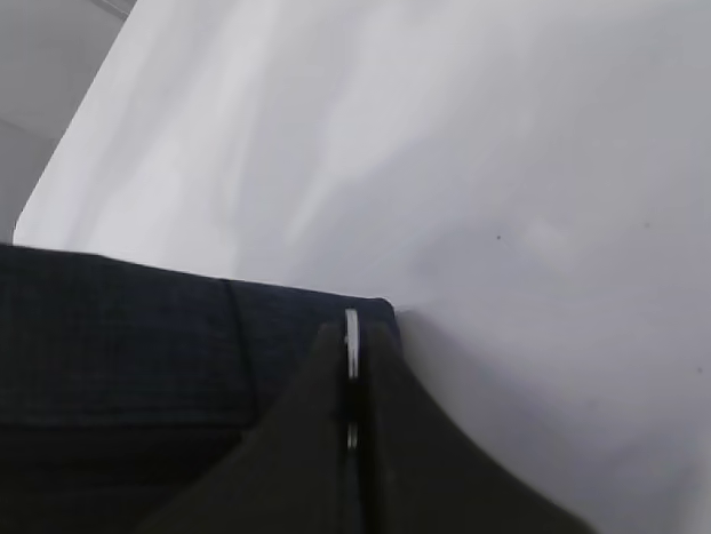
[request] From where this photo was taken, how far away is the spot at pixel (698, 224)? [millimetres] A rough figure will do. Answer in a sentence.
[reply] It's roughly 128 mm from the lens.
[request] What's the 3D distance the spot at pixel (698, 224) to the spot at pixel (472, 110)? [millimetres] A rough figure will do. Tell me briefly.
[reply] About 83 mm.
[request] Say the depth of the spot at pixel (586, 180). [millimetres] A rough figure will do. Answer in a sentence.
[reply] It's about 151 mm away.
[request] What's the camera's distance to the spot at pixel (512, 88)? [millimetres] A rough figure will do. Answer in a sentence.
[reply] It's 178 mm away.
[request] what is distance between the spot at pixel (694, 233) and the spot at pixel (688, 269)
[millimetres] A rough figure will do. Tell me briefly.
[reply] Roughly 8 mm.
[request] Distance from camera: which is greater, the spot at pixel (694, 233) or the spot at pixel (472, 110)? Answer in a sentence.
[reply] The spot at pixel (472, 110) is farther.
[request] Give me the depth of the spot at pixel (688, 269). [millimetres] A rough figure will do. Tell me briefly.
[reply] 128 mm or so.
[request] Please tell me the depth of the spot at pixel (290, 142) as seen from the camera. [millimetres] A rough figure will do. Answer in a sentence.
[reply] It's 266 mm away.
